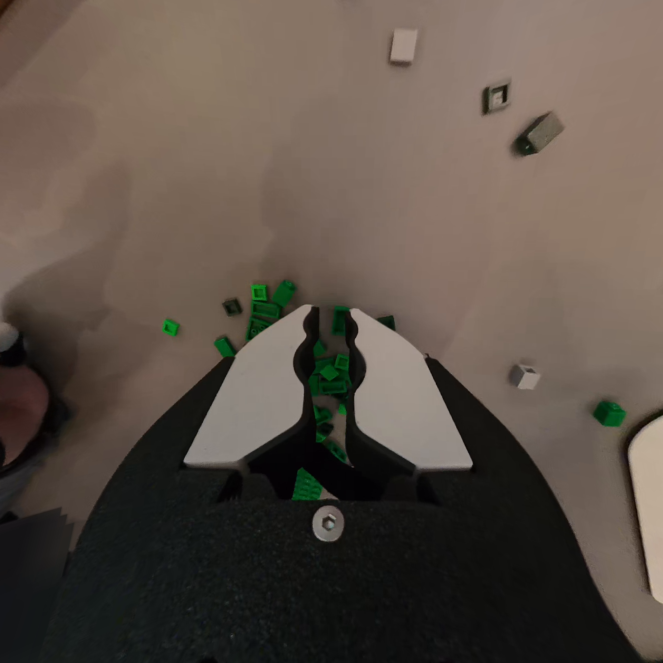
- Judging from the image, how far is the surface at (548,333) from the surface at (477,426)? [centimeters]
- 10.3 cm
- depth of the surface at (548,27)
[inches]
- 3.7 in
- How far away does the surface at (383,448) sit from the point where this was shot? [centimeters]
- 6.6 cm
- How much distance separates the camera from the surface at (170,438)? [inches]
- 2.7 in
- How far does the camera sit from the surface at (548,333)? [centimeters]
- 14.1 cm
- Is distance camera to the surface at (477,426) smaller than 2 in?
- no
